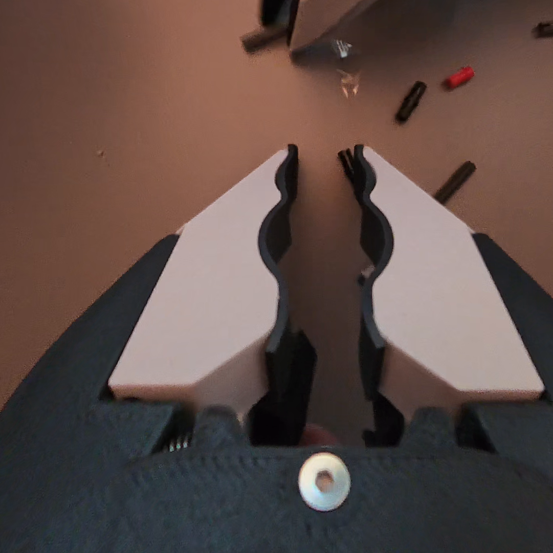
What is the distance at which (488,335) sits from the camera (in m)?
0.070

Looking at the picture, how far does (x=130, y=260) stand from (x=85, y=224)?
0.022 metres

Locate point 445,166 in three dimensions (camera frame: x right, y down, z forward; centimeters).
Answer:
(6.7, -4.4, 14.9)

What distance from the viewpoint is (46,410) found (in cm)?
7.0

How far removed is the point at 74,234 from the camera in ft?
0.545

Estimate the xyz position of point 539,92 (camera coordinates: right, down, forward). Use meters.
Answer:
(0.106, -0.074, 0.142)

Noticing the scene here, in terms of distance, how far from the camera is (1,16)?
0.160 meters

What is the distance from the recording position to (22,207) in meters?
0.167

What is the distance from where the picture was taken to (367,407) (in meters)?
0.162

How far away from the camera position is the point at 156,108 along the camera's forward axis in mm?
158

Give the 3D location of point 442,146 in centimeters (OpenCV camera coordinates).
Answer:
(6.6, -5.2, 14.9)

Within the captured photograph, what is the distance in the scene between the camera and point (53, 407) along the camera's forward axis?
0.231 feet

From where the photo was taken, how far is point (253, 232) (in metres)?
0.096
